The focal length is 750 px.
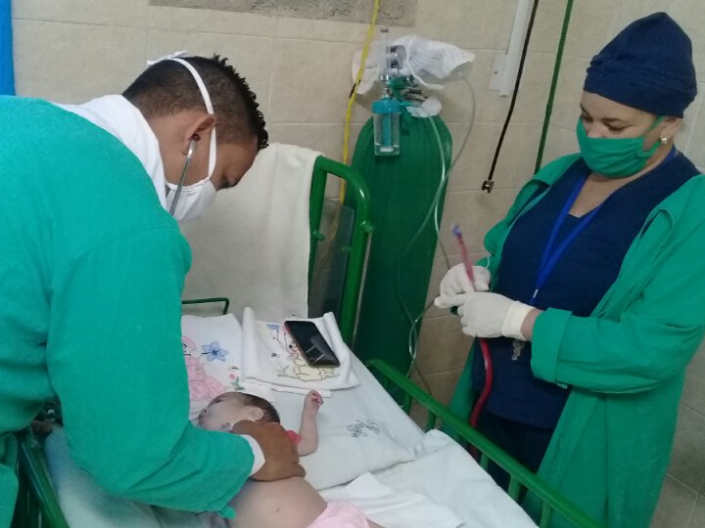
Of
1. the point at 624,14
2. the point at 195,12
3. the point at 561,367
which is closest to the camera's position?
the point at 561,367

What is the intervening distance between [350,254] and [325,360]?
332 millimetres

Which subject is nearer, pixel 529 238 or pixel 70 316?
pixel 70 316

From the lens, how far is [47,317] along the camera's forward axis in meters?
1.07

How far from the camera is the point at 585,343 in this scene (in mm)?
1793

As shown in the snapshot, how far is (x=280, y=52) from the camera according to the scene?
2412 mm

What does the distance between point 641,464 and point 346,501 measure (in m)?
0.78

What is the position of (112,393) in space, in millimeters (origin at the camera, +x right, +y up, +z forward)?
(-336, -181, 1040)

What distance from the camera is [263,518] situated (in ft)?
5.04

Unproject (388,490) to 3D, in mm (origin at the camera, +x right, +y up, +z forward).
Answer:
(82, -519, 1718)

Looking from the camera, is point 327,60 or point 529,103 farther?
point 529,103

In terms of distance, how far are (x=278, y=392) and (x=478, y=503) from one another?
594mm

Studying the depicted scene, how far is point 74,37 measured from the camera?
6.82 ft

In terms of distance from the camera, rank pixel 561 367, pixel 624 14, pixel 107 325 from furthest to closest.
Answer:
pixel 624 14, pixel 561 367, pixel 107 325

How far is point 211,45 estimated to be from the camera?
2.28 meters

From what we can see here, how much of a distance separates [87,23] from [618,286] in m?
1.58

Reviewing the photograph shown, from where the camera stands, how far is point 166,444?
109 cm

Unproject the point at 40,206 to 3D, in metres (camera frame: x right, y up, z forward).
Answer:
(-0.43, 0.08, 1.02)

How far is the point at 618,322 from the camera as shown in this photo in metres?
1.83

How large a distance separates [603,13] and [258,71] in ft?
4.59

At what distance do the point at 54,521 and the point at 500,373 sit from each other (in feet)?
3.90

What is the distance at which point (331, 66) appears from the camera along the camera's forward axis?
252 cm
